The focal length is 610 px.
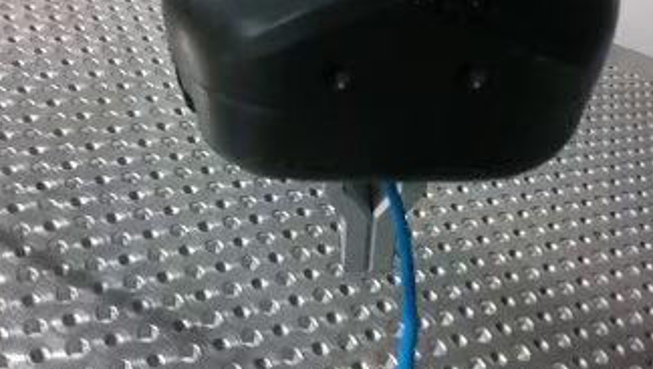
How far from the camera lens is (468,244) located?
35.6 centimetres

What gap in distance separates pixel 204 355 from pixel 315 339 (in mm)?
51

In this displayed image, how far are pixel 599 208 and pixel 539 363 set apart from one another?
0.156m

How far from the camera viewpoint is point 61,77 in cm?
38.2

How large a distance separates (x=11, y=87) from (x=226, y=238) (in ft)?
0.548

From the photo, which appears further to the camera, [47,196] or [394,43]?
[47,196]

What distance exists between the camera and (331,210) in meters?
0.349

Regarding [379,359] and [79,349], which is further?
[379,359]

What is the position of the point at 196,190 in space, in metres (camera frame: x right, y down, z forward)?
(-0.071, 0.003, 0.335)

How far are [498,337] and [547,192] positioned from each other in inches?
5.63

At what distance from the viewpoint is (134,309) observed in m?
0.267

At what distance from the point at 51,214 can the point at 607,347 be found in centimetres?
28.9

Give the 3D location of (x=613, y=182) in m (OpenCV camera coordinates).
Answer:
(0.206, -0.001, 0.446)

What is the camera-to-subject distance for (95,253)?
0.286m

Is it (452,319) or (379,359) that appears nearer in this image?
(379,359)

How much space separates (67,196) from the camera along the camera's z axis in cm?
30.9

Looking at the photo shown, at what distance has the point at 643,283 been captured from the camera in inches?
14.38

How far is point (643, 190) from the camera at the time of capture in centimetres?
44.4

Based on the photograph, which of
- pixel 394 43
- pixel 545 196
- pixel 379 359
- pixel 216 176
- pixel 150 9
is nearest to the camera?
pixel 394 43

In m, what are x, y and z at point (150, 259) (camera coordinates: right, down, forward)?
(-0.085, 0.036, 0.294)

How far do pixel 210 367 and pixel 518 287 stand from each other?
6.94 inches

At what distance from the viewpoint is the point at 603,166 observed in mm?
457

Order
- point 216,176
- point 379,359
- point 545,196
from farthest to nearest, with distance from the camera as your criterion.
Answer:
point 545,196 > point 216,176 > point 379,359
